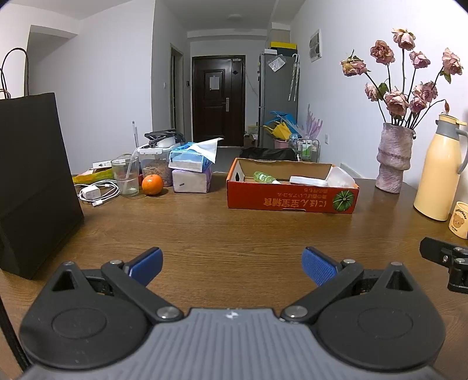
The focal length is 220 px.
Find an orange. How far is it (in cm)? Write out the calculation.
Position in the image: (151, 185)
Endpoints: (152, 174), (152, 195)
Apparent span = 195 − 174 = 21 px
True span ≈ 5.7 cm
Depth = focal length × true span / apparent span = 220 × 5.7 / 21 = 59.7 cm
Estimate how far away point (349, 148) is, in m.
1.446
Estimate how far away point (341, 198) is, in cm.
47.7
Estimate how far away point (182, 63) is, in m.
3.622
